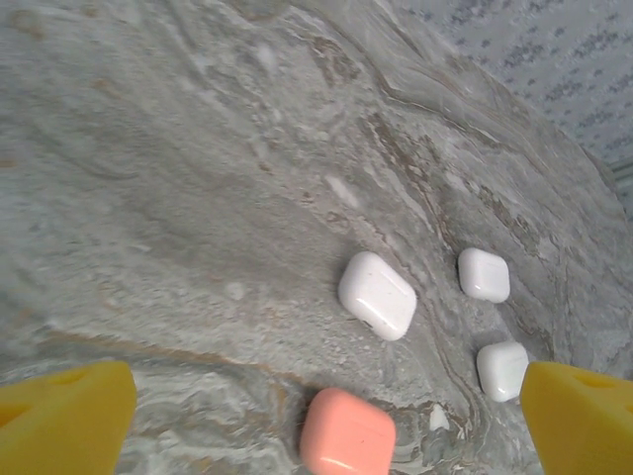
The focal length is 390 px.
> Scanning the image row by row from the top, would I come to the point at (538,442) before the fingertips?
No
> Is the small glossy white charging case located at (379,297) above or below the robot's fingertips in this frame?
Above
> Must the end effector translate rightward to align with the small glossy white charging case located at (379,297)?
Yes
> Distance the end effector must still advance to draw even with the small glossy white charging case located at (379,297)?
14.1 centimetres
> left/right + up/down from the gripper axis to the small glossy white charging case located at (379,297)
Right: 3.4 centimetres; down: 7.1 centimetres
